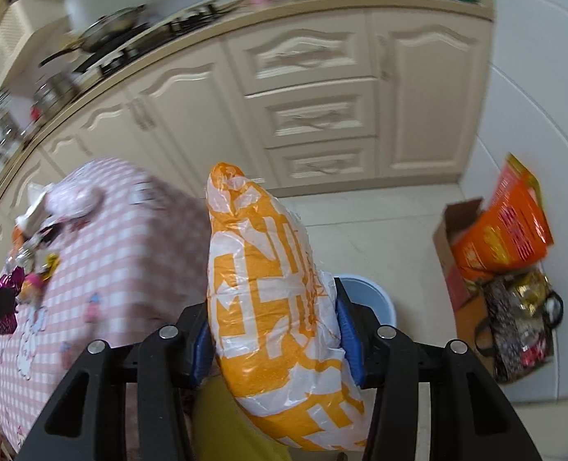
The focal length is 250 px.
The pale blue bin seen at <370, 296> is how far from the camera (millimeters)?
633 millimeters
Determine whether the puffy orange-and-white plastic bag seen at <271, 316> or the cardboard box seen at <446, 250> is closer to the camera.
The puffy orange-and-white plastic bag
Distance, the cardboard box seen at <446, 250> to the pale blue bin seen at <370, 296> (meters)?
0.315 meters
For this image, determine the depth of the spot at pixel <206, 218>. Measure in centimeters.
37.8 centimeters
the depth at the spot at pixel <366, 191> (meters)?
1.059 meters
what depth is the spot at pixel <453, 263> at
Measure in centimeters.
63.0 centimeters
